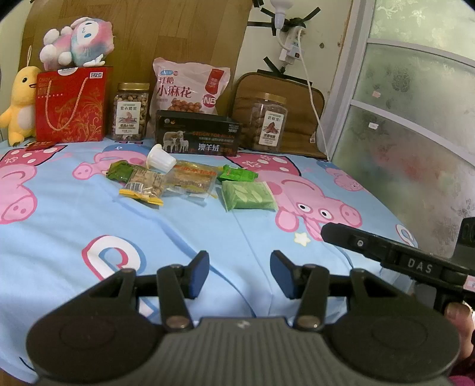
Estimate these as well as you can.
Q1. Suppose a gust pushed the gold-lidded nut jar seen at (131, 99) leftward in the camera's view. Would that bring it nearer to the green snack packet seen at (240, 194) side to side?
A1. no

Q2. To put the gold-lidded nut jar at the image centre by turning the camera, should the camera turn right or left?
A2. left

